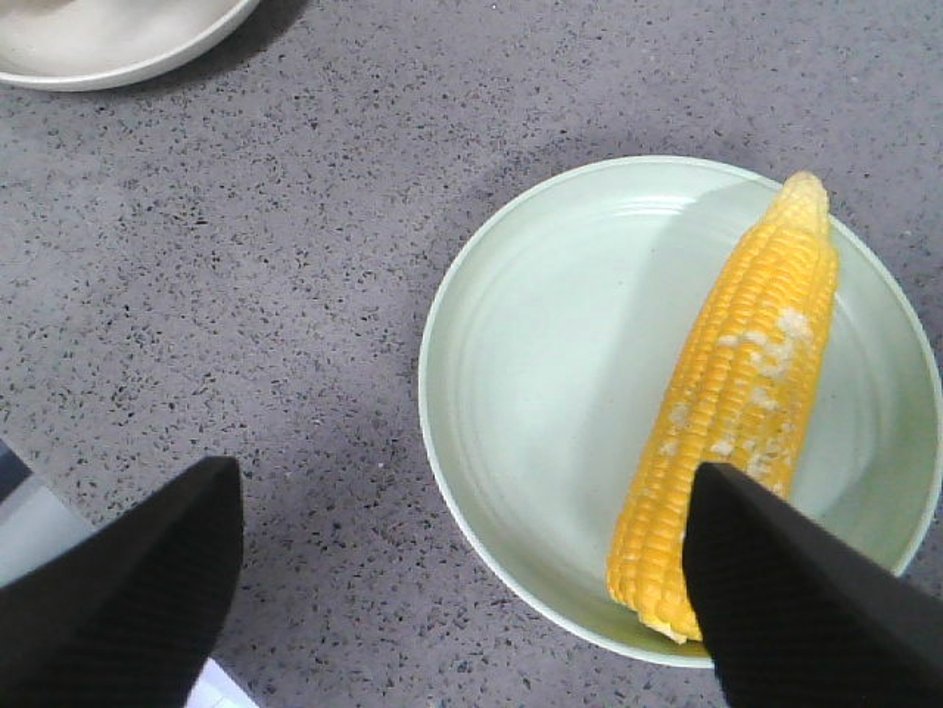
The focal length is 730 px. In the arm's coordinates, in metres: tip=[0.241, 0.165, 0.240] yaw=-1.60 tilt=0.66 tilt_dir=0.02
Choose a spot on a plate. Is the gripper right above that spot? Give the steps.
Plate: at (568, 303)
Spot straight below the gripper: (475, 532)
Offset right in the picture ≈ 0.037 m
Offset up in the picture ≈ 0.093 m
Picture right, in the arm's axes = (cos(yaw), sin(yaw)) = (cos(-1.60), sin(-1.60)) = (-0.029, -1.000)
Picture up, in the arm's axes = (-sin(yaw), cos(yaw)) = (1.000, -0.029)
Move = offset right × picture right + offset up × picture up = 0.037 × (-0.029, -1.000) + 0.093 × (1.000, -0.029) = (0.092, -0.040) m
Goal = tip + move = (0.241, 0.165) + (0.092, -0.040) = (0.333, 0.125) m
Distance to move = √(0.092² + (-0.040)²) = 0.100 m
Lined up (within 0.02 m)? 0.100 ≥ 0.02, so no
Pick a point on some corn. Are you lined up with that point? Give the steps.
Corn: at (738, 401)
Spot straight below the gripper: (475, 532)
Offset right in the picture ≈ 0.083 m
Offset up in the picture ≈ 0.039 m
Picture right, in the arm's axes = (cos(yaw), sin(yaw)) = (cos(-1.60), sin(-1.60)) = (-0.029, -1.000)
Picture up, in the arm's axes = (-sin(yaw), cos(yaw)) = (1.000, -0.029)
Move = offset right × picture right + offset up × picture up = 0.083 × (-0.029, -1.000) + 0.039 × (1.000, -0.029) = (0.037, -0.084) m
Goal = tip + move = (0.241, 0.165) + (0.037, -0.084) = (0.278, 0.081) m
Distance to move = √(0.037² + (-0.084)²) = 0.092 m
Lined up (within 0.02 m)? 0.092 ≥ 0.02, so no
